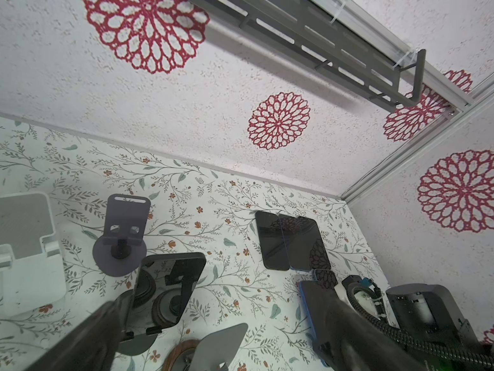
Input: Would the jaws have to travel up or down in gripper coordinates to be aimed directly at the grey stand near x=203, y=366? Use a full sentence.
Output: To aim directly at the grey stand near x=203, y=366, the end effector must shift, in its own frame, down.
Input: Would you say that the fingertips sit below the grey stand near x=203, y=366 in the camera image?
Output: No.
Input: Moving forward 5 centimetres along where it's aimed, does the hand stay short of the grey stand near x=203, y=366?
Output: Yes.
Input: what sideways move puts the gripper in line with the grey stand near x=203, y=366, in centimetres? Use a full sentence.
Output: The TCP must translate sideways to align with the grey stand near x=203, y=366, by 2.9 centimetres left.
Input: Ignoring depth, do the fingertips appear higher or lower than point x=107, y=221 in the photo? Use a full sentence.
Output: In the photo, the fingertips appear lower than point x=107, y=221.
